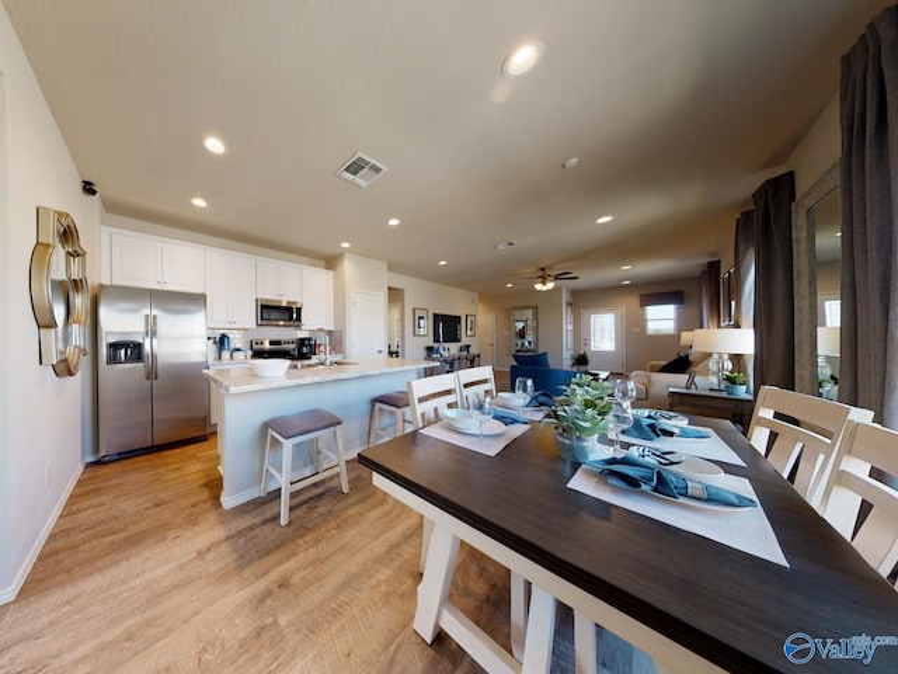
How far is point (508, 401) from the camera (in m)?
1.721
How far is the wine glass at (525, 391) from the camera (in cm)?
171.5
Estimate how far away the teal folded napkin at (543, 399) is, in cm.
173.7
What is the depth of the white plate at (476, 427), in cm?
129.7
